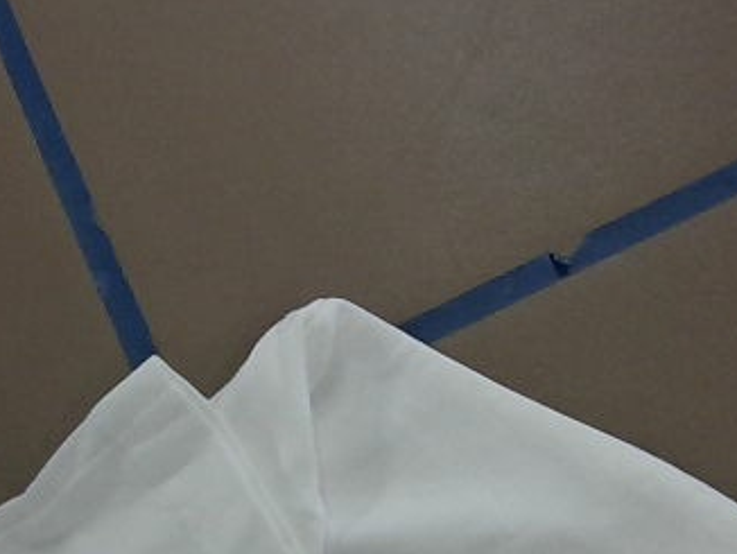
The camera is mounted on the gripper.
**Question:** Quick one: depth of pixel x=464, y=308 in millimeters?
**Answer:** The camera is 315 mm from pixel x=464, y=308.

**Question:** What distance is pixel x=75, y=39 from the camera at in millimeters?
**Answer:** 374 mm.

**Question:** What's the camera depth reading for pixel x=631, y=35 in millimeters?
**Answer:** Pixel x=631, y=35 sits about 344 mm away.

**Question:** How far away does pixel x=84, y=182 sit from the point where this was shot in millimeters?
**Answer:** It's 350 mm away.

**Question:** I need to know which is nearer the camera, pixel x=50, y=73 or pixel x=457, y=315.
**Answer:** pixel x=457, y=315

